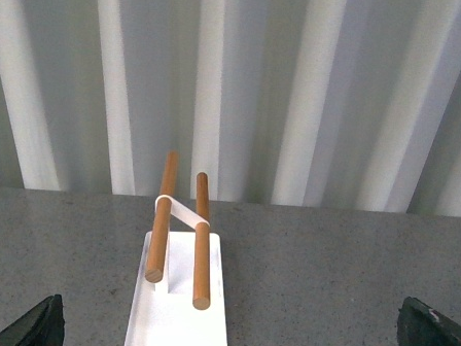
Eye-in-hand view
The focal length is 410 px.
Ignoring left-right and up-down, how far ahead of the fingers along the approach axis is the flat white tray near x=175, y=344, in inches? A rough figure will do.
=> 9
Compute the lateral displacement of the flat white tray near x=175, y=344 from the center of the fingertips. In inches, please. A rough figure will do. Use signs: + is left.
=> +1
In the gripper's frame of reference, is the flat white tray near x=175, y=344 up or down from the jaws' axis, and how much, in inches? A rough figure will do. Use signs: + is down.
=> +10
